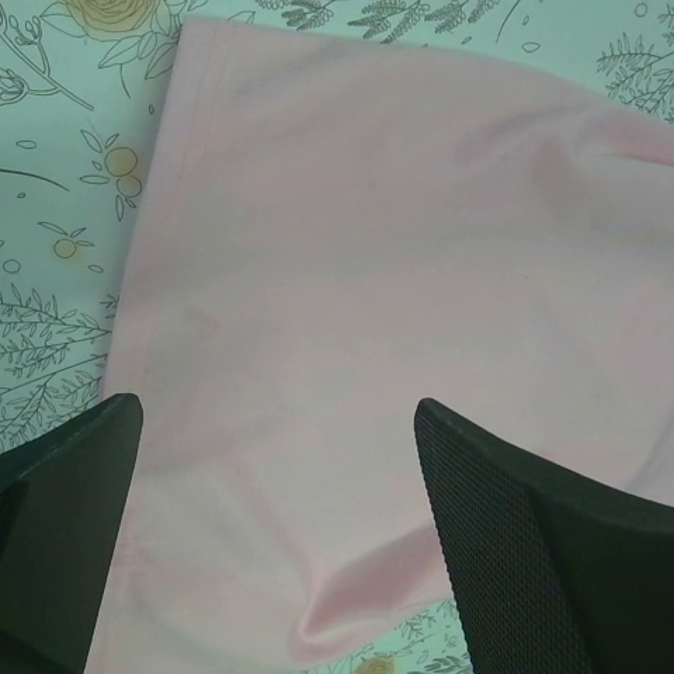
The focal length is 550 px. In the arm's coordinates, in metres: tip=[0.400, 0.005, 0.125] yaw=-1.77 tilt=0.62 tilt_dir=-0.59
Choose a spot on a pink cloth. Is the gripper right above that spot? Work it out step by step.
Pink cloth: pixel (381, 228)
Spot straight below the gripper: (213, 311)
Error right in the picture ~ 0.080 m
Error up in the picture ~ 0.035 m
Picture right, in the arm's axes = (cos(yaw), sin(yaw)) = (cos(-1.77), sin(-1.77)) = (-0.198, -0.980)
Picture up, in the arm's axes = (-sin(yaw), cos(yaw)) = (0.980, -0.198)
Move = error right * picture right + error up * picture up = 0.080 * (-0.198, -0.980) + 0.035 * (0.980, -0.198) = (0.018, -0.085) m
New position = tip + move = (0.400, 0.005) + (0.018, -0.085) = (0.418, -0.080) m
Length of the move = sqrt(0.018**2 + (-0.085)**2) = 0.087 m
Lined up (within 0.02 m)? 0.087 >= 0.02, so no
